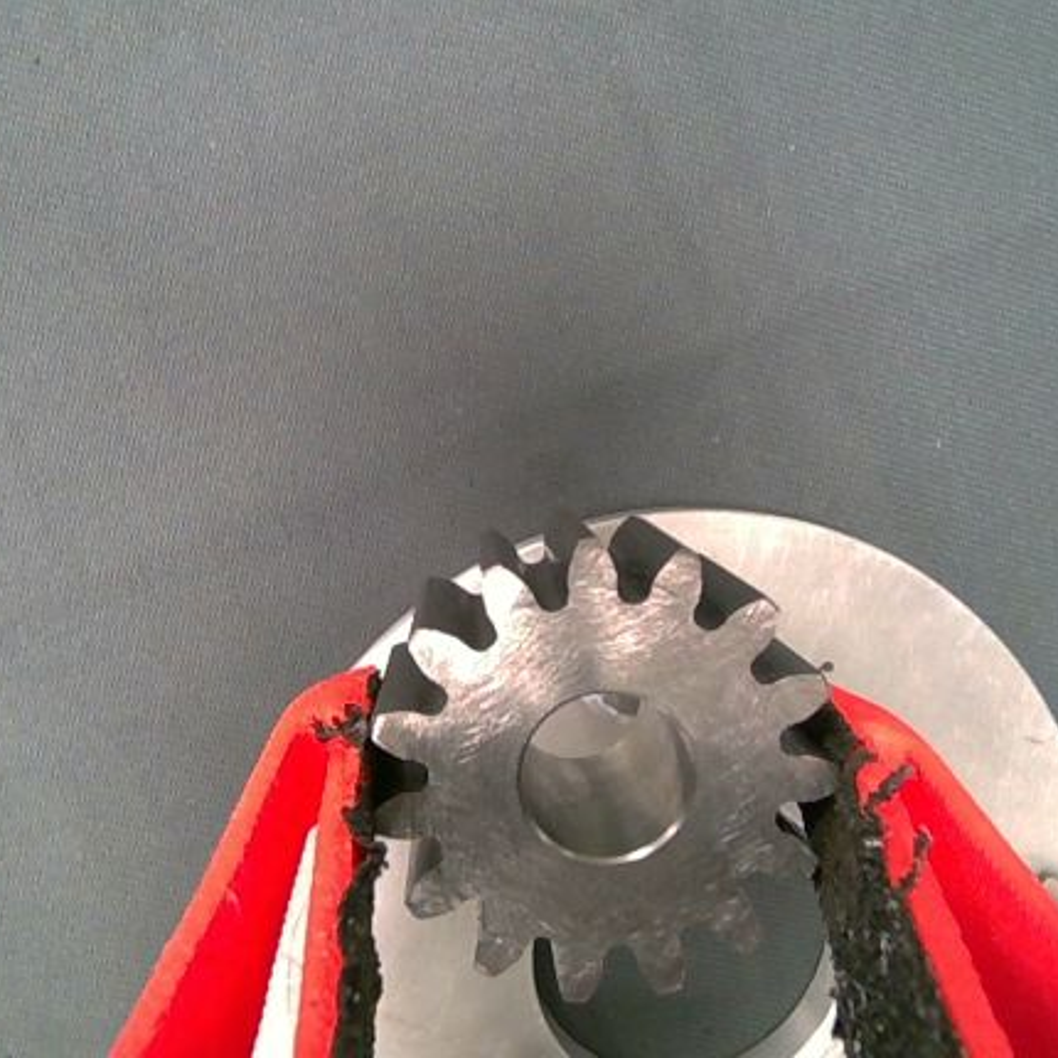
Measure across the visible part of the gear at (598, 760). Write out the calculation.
Real size ~ 3.2 cm
Edges: (430, 775), (792, 744)
Apparent size = sqrt((792 - 430)**2 + (775 - 744)**2) = 363 px
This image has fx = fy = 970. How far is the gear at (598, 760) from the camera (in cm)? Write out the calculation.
Depth = focal length * real size / apparent size = 970 * 3.2 / 363 = 8.6 cm
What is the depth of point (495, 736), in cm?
8.1
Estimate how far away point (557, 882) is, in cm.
8.4
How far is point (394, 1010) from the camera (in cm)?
15.3
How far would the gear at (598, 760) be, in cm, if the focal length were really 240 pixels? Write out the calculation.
Depth = focal length * real size / apparent size = 240 * 3.2 / 363 = 2.1 cm
